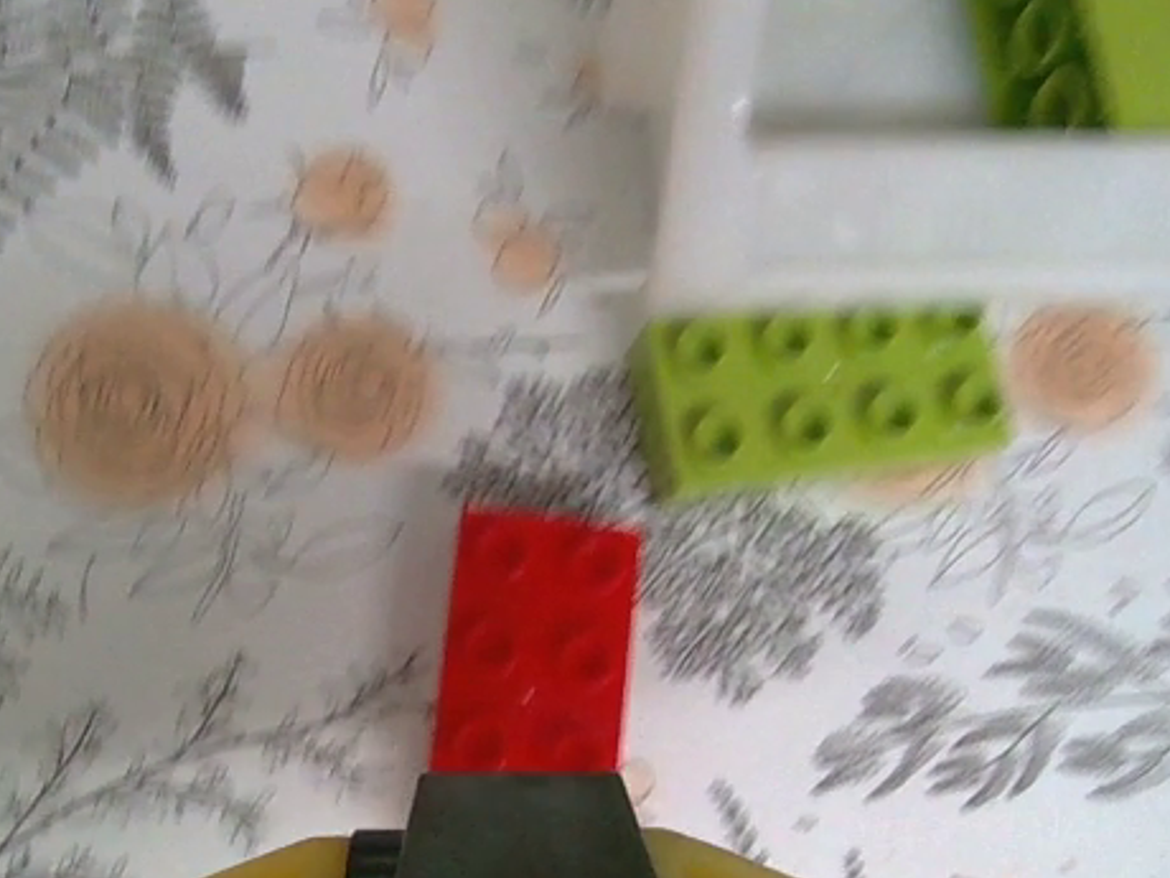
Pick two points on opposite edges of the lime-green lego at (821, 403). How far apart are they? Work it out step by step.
Real span: about 2.9 cm
Opposite edges: (807, 313), (832, 474)
Span in pixels = sqrt((832 - 807)^2 + (474 - 313)^2) = 163 px
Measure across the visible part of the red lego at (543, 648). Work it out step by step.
Real span: about 3.1 cm
Opposite edges: (445, 637), (627, 658)
Span in pixels = sqrt((627 - 445)^2 + (658 - 637)^2) = 183 px
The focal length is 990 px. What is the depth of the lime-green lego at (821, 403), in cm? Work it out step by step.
Distance = focal length * real span / span in pixels = 990 * 2.9 / 163 = 17.6 cm
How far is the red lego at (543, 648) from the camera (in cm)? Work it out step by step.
Distance = focal length * real span / span in pixels = 990 * 3.1 / 183 = 16.8 cm
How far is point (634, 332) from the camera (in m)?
0.196
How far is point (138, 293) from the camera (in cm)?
19.1
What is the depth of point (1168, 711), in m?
0.191
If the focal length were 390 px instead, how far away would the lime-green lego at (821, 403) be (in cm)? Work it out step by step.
Distance = focal length * real span / span in pixels = 390 * 2.9 / 163 = 6.9 cm
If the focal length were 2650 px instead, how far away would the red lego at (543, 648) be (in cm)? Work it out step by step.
Distance = focal length * real span / span in pixels = 2650 * 3.1 / 183 = 44.9 cm
